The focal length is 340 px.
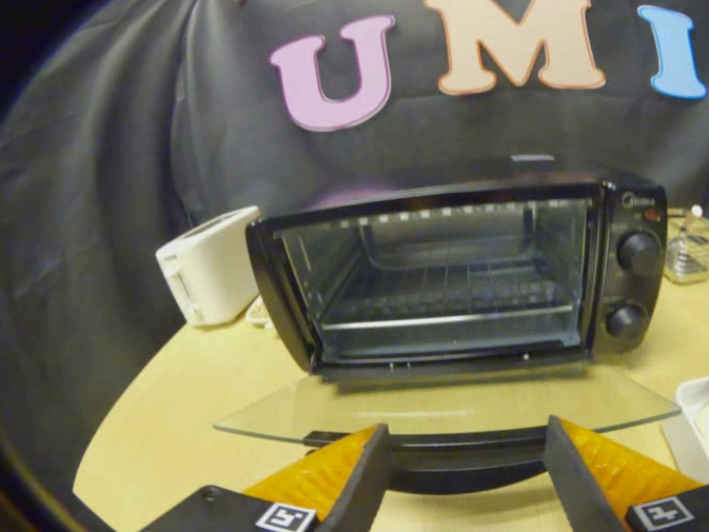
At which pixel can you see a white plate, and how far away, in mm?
(682,427), 135 mm

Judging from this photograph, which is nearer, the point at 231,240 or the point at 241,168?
the point at 231,240

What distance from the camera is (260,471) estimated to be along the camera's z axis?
0.827ft

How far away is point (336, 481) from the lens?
9.4cm

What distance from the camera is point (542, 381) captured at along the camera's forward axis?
266 millimetres

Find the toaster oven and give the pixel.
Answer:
[468,271]

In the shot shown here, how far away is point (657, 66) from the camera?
0.408 m

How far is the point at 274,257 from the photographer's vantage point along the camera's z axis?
28.7cm

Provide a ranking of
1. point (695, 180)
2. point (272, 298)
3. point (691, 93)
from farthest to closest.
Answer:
point (695, 180)
point (691, 93)
point (272, 298)

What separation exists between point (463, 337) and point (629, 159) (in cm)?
64.4

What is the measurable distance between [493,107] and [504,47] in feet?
0.528

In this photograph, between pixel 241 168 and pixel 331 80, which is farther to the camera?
pixel 241 168

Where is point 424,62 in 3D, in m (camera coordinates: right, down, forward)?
(0.097, -0.492, 0.600)

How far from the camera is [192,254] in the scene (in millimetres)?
522

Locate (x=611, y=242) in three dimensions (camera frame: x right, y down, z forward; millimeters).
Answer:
(189, -25, 206)

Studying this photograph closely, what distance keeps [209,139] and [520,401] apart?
0.992 m

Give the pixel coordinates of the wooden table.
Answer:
(152, 429)

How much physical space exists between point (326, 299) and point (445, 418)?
170mm

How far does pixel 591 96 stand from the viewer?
0.511 m

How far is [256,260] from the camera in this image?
0.943 feet
